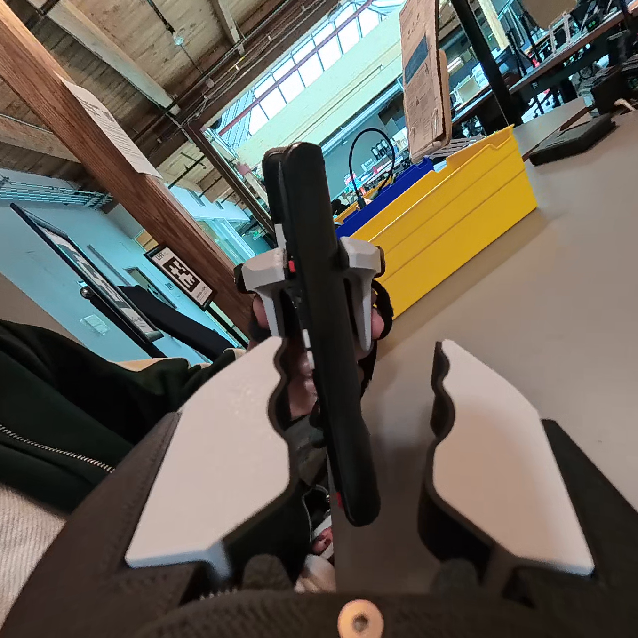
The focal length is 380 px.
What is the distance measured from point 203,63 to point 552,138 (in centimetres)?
614.6

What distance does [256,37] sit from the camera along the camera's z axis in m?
5.587

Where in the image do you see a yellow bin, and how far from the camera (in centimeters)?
(449, 224), 47.1 centimeters

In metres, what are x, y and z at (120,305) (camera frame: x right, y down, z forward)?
(-0.413, -0.019, 0.881)

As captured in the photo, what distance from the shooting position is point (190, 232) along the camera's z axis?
6.258 feet

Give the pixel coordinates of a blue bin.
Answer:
(380, 200)

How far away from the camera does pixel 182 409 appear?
0.097 metres

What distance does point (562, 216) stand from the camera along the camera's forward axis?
40.9 cm

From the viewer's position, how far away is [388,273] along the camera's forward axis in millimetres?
481

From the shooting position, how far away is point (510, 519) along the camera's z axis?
0.201ft

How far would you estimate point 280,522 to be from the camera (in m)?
0.068

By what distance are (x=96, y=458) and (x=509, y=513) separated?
325 millimetres

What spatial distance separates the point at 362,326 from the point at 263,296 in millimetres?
54

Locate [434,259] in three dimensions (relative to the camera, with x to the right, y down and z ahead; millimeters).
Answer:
(152, -73, 482)

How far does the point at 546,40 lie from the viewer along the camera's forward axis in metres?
2.969
